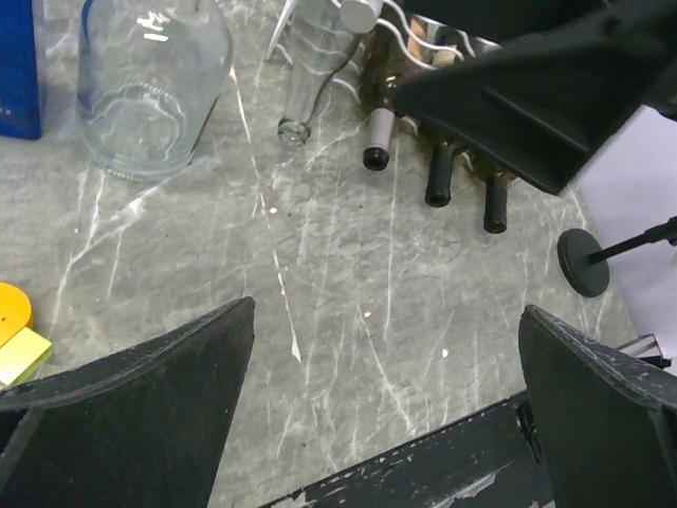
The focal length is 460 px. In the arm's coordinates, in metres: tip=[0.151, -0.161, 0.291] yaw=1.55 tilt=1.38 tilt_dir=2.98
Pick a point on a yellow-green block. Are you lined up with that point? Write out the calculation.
Yellow-green block: pixel (23, 354)
Where the gripper would land if lowered straight down: (181, 401)
Error right in the picture: about -0.104 m
Error up in the picture: about 0.016 m
Picture right, in the arm's axes = (cos(yaw), sin(yaw)) = (cos(1.55), sin(1.55)) = (0.021, 1.000)
Picture up, in the arm's axes = (-sin(yaw), cos(yaw)) = (-1.000, 0.021)
Move = error right * picture right + error up * picture up = -0.104 * (0.021, 1.000) + 0.016 * (-1.000, 0.021) = (-0.018, -0.104) m
New position = tip + move = (0.151, -0.161) + (-0.018, -0.104) = (0.133, -0.265) m
Distance to move = sqrt((-0.018)^2 + (-0.104)^2) = 0.106 m
Lined up (within 0.02 m)? 0.106 >= 0.02, so no
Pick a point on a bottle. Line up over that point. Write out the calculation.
Bottle: pixel (153, 44)
Where the gripper would land if lowered straight down: (181, 401)
Error right in the picture: about -0.090 m
Error up in the picture: about 0.192 m
Picture right, in the arm's axes = (cos(yaw), sin(yaw)) = (cos(1.55), sin(1.55)) = (0.021, 1.000)
Picture up, in the arm's axes = (-sin(yaw), cos(yaw)) = (-1.000, 0.021)
Move = error right * picture right + error up * picture up = -0.090 * (0.021, 1.000) + 0.192 * (-1.000, 0.021) = (-0.194, -0.086) m
New position = tip + move = (0.151, -0.161) + (-0.194, -0.086) = (-0.043, -0.247) m
Distance to move = sqrt((-0.194)^2 + (-0.086)^2) = 0.212 m
Lined up before the move (within 0.02 m)? 0.212 >= 0.02, so no
